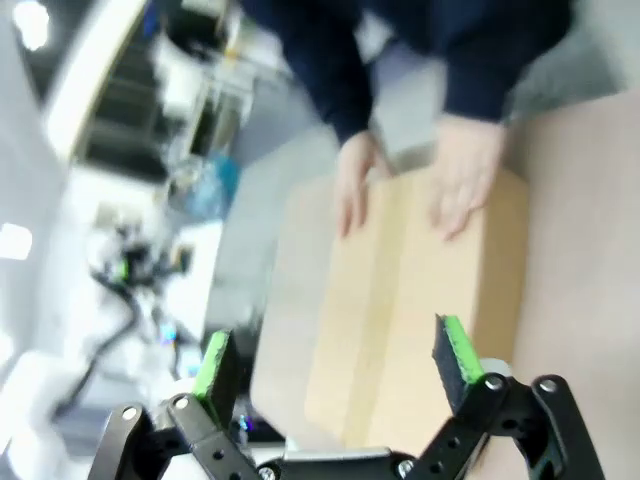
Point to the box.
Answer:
(410,320)

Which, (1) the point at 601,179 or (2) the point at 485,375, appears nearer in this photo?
(2) the point at 485,375

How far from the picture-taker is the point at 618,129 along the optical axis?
274 mm

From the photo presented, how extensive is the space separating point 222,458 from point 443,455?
5.1cm

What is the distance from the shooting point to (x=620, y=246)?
0.868 feet

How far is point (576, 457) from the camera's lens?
60 millimetres

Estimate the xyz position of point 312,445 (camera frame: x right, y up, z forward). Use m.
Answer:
(-0.004, -0.406, 0.691)

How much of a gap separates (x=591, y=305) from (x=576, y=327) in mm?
27

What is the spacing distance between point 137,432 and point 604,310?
376 mm

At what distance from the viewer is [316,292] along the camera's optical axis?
0.860 metres

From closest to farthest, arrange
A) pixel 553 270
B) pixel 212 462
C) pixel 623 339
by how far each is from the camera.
1. pixel 212 462
2. pixel 623 339
3. pixel 553 270

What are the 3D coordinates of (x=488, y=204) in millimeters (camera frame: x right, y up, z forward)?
(181, 48, 348)

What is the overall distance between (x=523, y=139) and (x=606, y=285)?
0.219 m

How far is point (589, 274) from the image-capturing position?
29.3cm

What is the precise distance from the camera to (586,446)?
62mm

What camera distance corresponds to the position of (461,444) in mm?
73

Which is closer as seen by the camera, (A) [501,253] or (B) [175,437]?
(B) [175,437]

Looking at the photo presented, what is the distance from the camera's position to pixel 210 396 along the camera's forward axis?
0.108 m
